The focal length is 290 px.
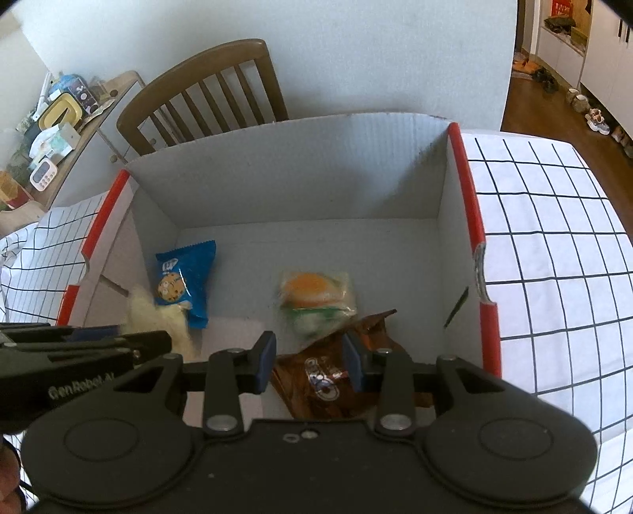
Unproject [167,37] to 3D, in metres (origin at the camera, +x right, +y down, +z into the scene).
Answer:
(-0.460, -0.742, 0.636)

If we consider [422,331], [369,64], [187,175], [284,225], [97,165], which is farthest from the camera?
[369,64]

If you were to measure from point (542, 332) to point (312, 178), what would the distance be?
8.96 inches

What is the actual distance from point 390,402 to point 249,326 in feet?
0.630

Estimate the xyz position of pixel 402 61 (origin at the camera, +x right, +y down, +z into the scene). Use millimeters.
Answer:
(297, -677, 751)

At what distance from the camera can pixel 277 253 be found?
0.267m

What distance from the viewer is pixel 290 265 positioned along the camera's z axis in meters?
0.259

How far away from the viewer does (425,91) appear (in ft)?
2.763

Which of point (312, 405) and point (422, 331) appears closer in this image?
point (312, 405)

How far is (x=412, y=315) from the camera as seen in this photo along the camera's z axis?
0.709 ft

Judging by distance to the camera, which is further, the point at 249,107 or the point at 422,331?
the point at 249,107

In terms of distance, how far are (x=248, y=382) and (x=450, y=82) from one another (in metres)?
1.107

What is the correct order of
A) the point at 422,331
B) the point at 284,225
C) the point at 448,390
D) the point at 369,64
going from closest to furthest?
the point at 448,390
the point at 422,331
the point at 284,225
the point at 369,64

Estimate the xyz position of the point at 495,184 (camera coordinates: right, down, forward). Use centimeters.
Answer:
(18.8, -8.7, 24.9)

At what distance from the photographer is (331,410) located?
0.155 metres

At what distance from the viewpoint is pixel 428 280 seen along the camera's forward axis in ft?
0.736

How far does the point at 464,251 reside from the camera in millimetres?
142

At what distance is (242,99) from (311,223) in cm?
70.5

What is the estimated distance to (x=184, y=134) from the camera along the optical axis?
2.448 ft

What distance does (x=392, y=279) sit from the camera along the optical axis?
0.763 feet

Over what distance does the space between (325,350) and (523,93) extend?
231.5cm

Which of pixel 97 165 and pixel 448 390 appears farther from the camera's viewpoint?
pixel 97 165

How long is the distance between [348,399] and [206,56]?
0.821 m
